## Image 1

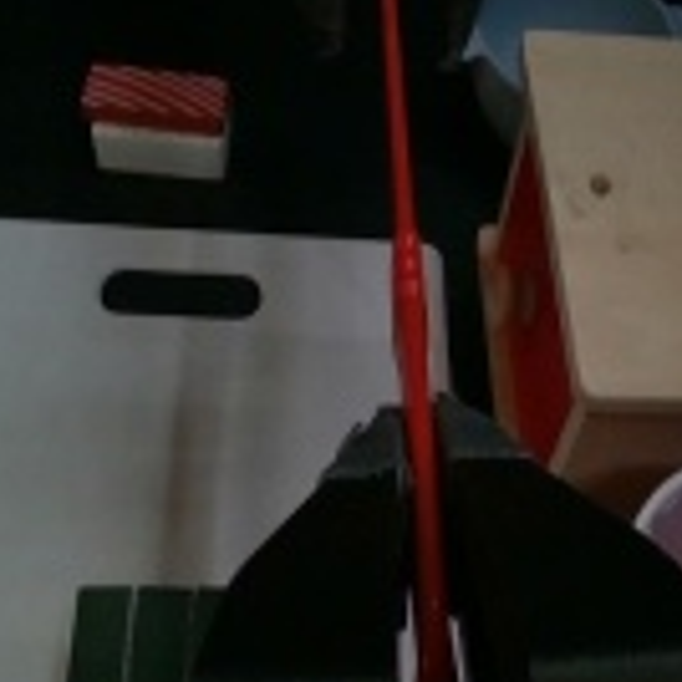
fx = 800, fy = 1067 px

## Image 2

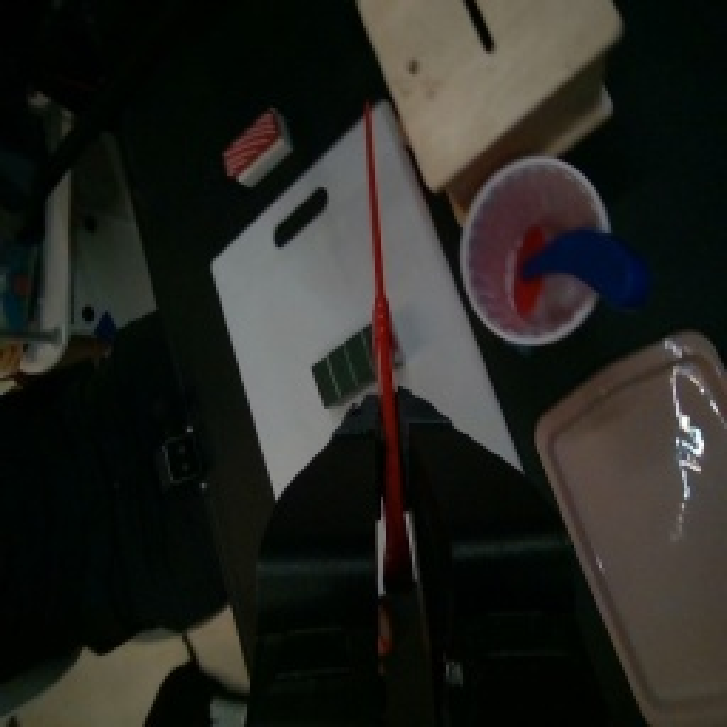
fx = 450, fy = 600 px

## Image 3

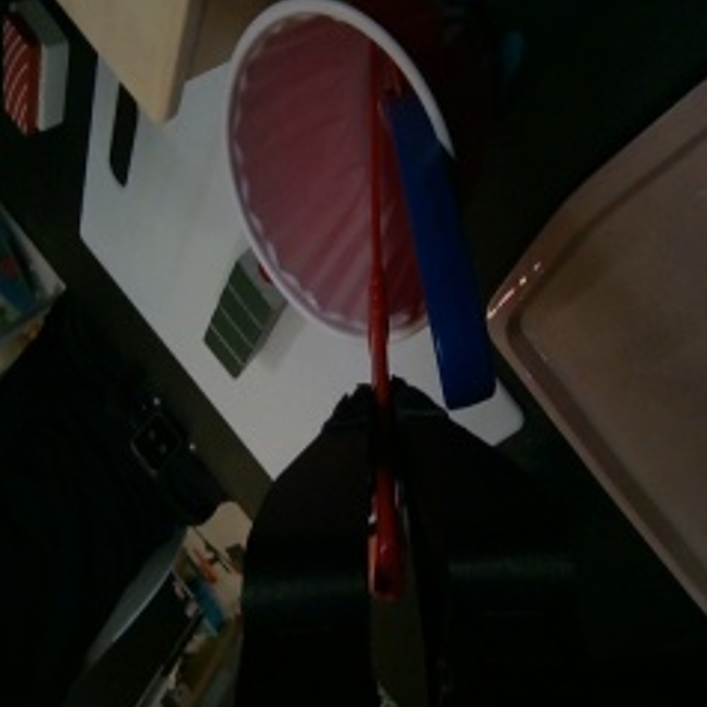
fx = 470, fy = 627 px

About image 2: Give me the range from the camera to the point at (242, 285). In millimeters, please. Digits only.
550
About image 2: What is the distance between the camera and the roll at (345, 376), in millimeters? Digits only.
451
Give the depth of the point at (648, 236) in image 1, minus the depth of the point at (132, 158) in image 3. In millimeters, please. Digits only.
-115
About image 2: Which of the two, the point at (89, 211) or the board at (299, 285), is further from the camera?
point at (89, 211)
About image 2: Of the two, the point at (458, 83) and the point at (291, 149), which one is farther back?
point at (291, 149)
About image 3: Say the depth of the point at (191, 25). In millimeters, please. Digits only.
197
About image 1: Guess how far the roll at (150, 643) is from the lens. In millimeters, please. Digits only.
289
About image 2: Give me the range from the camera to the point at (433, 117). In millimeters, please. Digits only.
353
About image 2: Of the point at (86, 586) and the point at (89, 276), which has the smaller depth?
point at (86, 586)
